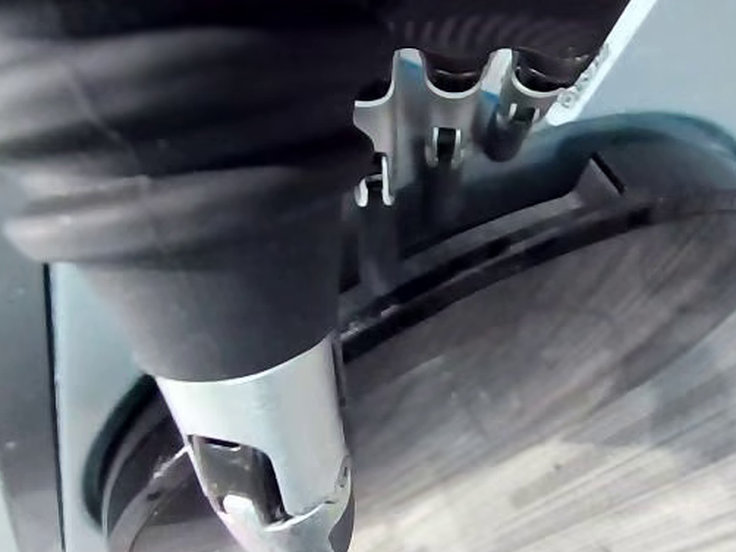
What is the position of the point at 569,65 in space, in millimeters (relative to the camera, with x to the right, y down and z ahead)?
(44, -47, 94)

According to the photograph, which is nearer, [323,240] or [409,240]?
[323,240]

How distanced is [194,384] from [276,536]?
0.125 feet

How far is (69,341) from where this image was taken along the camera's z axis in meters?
0.155

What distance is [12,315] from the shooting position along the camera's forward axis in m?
0.140

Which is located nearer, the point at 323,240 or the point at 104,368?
the point at 323,240

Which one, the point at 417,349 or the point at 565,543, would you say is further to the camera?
the point at 565,543

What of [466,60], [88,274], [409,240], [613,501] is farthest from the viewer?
[613,501]

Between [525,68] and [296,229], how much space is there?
84 millimetres

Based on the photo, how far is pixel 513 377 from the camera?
238 mm

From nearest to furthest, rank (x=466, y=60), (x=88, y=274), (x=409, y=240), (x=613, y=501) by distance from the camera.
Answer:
(x=88, y=274) → (x=466, y=60) → (x=409, y=240) → (x=613, y=501)

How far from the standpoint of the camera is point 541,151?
0.164 m

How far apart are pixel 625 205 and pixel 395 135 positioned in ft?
0.314

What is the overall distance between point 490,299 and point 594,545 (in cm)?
71.8

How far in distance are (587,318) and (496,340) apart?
0.165 feet

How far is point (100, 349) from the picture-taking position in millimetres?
163

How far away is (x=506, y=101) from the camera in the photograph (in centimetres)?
11.8

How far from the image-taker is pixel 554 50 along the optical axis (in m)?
0.075

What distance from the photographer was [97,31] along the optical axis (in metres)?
0.039

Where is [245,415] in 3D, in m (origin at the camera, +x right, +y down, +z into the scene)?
(-0.018, 0.020, 0.066)

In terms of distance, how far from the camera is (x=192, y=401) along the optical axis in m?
0.066

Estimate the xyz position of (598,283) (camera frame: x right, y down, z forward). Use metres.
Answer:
(0.101, 0.003, 0.188)
